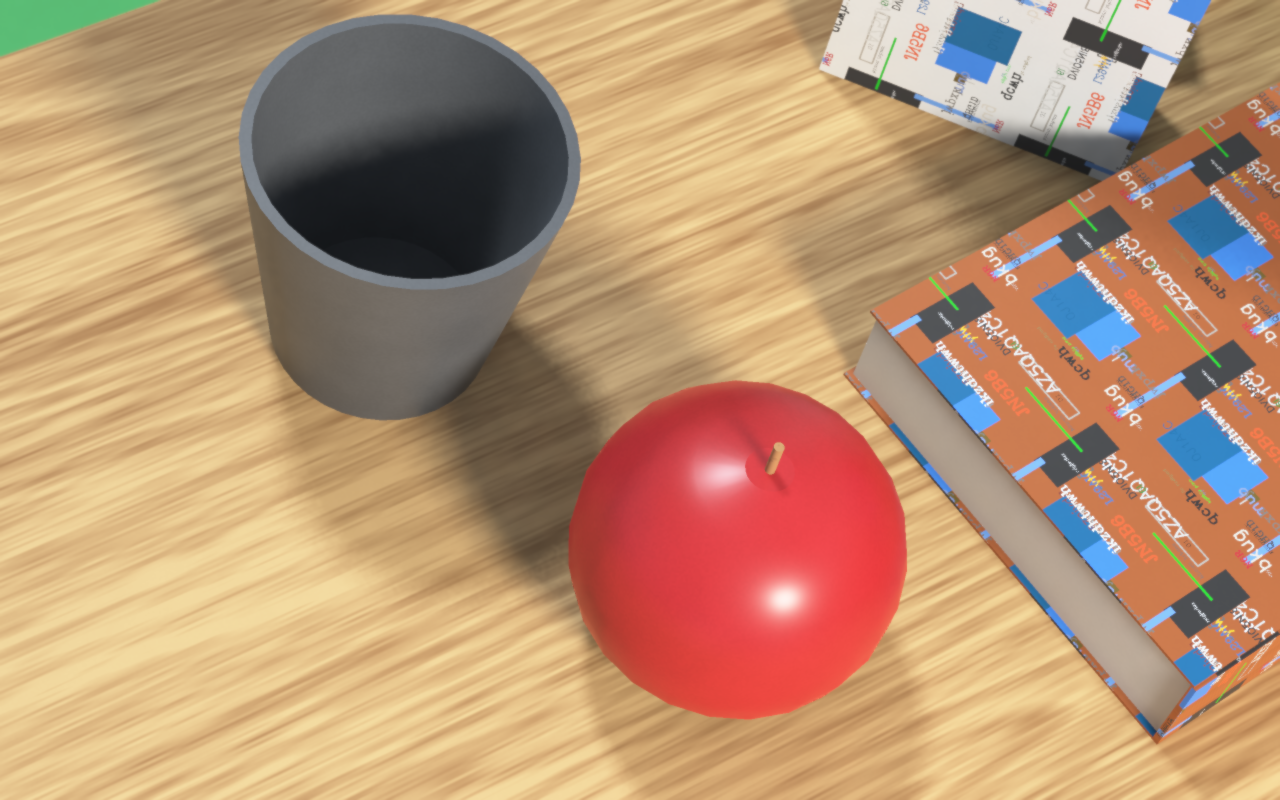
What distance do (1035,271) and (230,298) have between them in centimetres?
21.2

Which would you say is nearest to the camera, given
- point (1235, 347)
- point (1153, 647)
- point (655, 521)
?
point (655, 521)

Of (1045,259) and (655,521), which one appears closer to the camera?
(655,521)

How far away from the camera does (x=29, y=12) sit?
1.801 m

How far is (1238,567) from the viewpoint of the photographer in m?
0.738

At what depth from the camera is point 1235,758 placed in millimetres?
744

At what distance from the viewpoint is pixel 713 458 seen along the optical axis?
0.677 m

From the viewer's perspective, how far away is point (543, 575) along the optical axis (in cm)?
73.8

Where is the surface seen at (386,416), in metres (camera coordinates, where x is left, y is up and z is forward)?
(0.065, -0.004, 0.752)

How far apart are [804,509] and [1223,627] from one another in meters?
0.124

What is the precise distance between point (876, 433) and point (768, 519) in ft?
0.375

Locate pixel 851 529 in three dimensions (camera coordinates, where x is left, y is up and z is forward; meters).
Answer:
(-0.049, -0.030, 0.678)

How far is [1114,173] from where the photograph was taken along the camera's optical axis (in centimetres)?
83.3

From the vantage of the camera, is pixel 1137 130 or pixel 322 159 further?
pixel 1137 130

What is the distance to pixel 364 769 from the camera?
2.301ft

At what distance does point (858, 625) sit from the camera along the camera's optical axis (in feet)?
2.240
